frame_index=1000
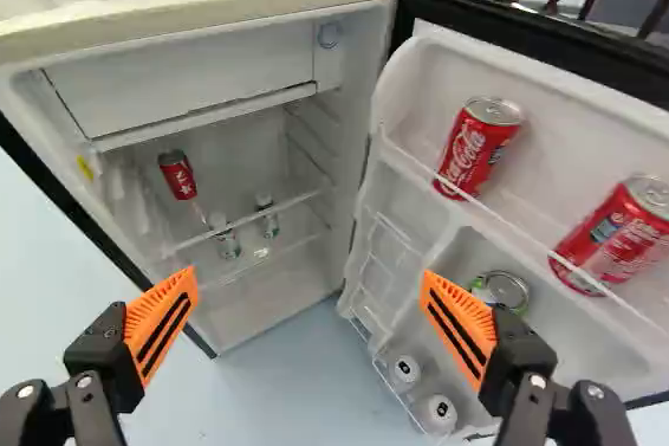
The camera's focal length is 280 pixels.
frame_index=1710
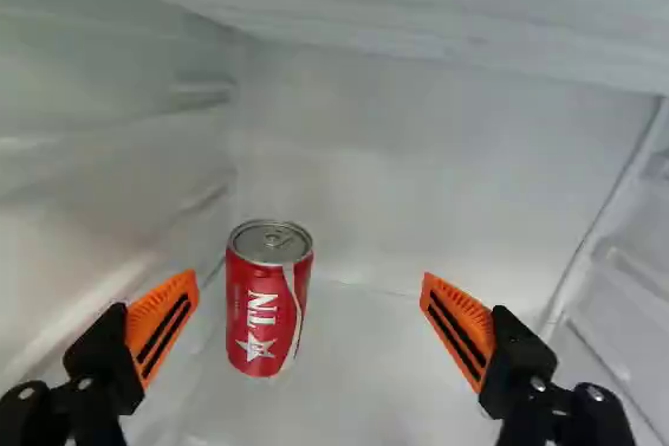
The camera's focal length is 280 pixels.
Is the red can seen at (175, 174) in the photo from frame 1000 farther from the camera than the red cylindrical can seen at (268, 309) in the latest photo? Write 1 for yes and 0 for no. 1
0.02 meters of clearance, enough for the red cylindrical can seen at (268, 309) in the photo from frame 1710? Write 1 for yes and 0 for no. 0
